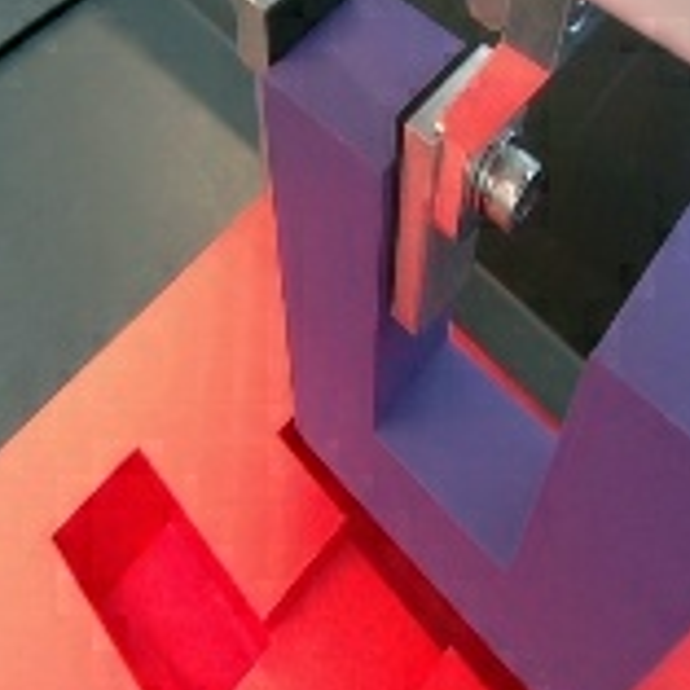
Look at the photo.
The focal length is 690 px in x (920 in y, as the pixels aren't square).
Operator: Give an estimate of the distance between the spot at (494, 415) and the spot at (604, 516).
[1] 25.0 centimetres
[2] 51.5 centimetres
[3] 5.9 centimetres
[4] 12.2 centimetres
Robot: 3
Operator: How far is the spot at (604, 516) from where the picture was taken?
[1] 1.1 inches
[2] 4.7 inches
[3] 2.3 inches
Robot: 2
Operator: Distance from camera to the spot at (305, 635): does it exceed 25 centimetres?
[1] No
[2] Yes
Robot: 1
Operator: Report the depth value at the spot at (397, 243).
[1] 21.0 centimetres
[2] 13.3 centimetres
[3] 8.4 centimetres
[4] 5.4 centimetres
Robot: 2
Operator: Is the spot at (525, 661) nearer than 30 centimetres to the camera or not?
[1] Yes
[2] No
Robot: 1
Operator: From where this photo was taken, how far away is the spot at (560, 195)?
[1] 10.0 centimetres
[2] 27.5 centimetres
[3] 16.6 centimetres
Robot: 2
